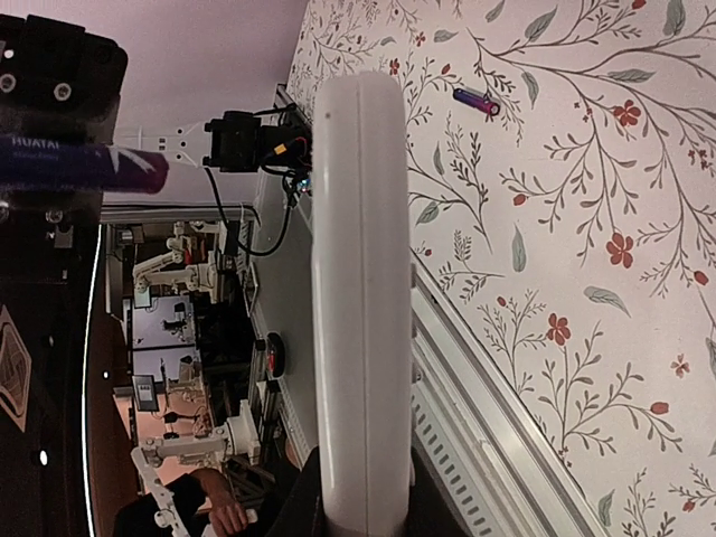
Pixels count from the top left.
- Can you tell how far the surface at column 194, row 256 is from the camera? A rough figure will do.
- 1.36 m
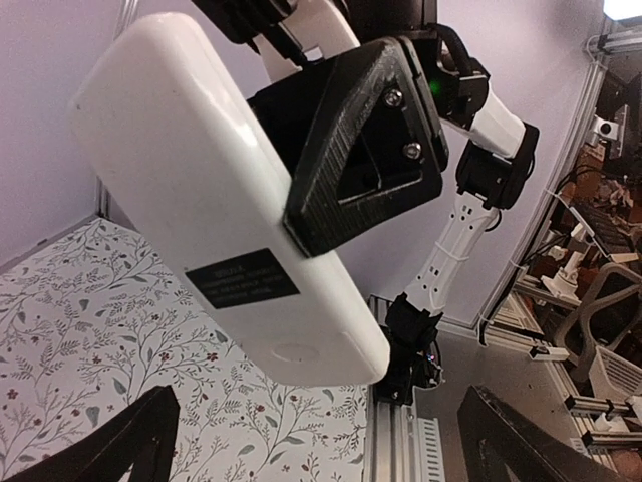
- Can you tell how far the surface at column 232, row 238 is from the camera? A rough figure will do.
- 0.09 m
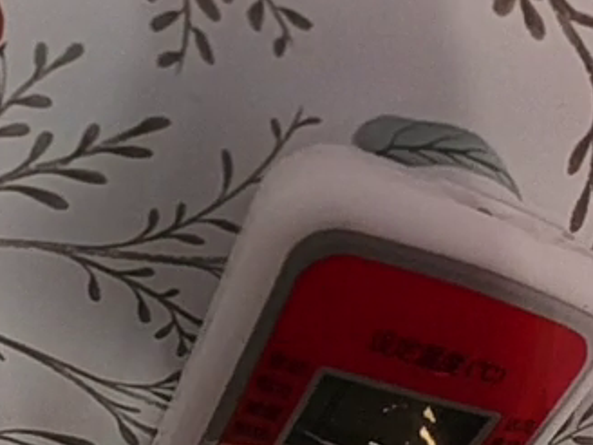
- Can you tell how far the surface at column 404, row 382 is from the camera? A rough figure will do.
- 0.07 m
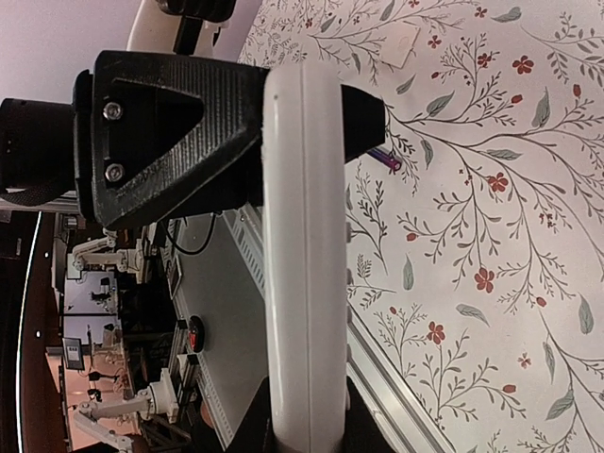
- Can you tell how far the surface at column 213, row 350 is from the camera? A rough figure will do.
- 0.64 m
